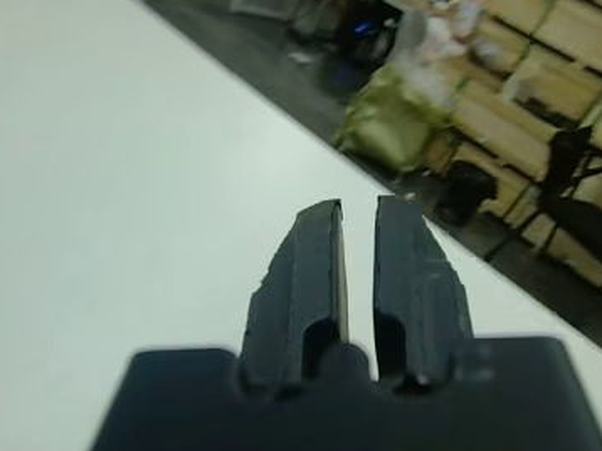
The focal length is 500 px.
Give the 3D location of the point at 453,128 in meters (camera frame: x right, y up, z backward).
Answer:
(0.840, 0.536, -2.688)

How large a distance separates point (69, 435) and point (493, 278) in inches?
16.99

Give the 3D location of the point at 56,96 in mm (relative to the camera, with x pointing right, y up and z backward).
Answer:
(-231, 122, -506)

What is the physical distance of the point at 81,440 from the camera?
0.251m

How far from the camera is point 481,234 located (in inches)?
96.97

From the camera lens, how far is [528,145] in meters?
2.509

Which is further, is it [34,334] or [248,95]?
[248,95]

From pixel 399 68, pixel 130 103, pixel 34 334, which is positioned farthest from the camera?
pixel 399 68

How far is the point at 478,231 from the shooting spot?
249.6cm

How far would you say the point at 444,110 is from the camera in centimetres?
247.4

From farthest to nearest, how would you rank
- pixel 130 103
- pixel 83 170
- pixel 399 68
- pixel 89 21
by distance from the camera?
pixel 399 68
pixel 89 21
pixel 130 103
pixel 83 170

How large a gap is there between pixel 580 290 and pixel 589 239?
67.5 centimetres

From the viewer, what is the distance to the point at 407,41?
246.1 cm

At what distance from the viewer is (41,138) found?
1.452ft

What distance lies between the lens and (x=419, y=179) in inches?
106.36

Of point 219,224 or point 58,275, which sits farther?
point 219,224

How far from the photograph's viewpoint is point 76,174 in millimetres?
421

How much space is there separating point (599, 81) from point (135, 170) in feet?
8.898

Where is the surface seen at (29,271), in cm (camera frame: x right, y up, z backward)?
(-16.4, -2.8, -32.3)

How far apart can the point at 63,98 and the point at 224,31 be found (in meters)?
3.482

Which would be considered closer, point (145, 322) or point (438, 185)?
point (145, 322)

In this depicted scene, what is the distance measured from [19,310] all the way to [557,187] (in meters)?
2.255

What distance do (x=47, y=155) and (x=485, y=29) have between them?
2894mm
